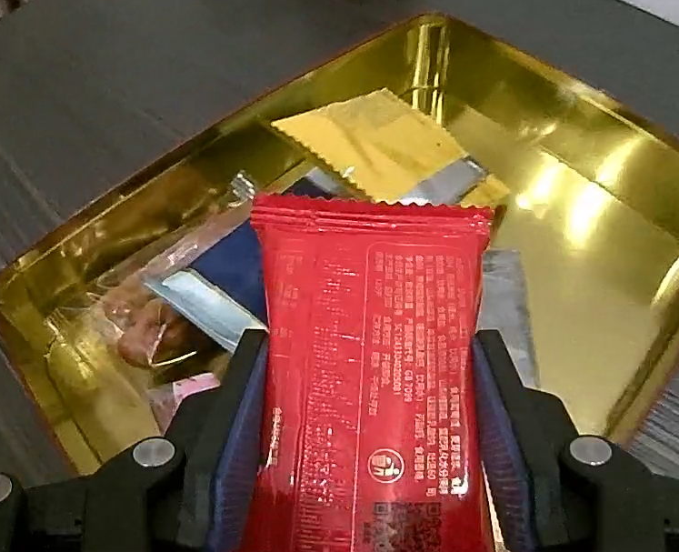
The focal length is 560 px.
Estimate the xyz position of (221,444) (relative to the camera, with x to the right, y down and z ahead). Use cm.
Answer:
(-1.9, 2.7, 8.7)

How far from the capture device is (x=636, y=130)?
21.2 centimetres

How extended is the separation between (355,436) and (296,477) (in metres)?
0.014

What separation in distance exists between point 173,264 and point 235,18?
22.5 cm

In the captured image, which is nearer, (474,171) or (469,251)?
(469,251)

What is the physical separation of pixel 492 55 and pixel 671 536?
234 millimetres

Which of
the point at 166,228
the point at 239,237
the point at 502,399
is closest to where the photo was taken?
the point at 502,399

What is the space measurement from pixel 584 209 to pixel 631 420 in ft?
0.404

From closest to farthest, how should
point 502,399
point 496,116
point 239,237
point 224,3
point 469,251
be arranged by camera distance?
point 502,399 → point 469,251 → point 239,237 → point 496,116 → point 224,3

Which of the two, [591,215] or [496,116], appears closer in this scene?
[591,215]

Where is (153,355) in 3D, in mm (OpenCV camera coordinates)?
(-65, 29, 188)

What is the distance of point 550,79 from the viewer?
23.3 centimetres

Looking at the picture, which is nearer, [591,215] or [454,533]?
[454,533]

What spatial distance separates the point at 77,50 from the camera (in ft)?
1.133

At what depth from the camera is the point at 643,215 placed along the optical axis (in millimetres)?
237

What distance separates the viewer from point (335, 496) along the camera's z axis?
104 millimetres

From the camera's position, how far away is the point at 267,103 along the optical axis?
22.2 cm

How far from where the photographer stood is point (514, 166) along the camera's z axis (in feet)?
0.848

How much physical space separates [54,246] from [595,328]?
0.210m

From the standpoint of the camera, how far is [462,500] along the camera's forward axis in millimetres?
103

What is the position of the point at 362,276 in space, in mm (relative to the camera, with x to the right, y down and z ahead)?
(5, 0, 130)

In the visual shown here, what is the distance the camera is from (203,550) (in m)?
0.071

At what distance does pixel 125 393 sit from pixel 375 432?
122 mm
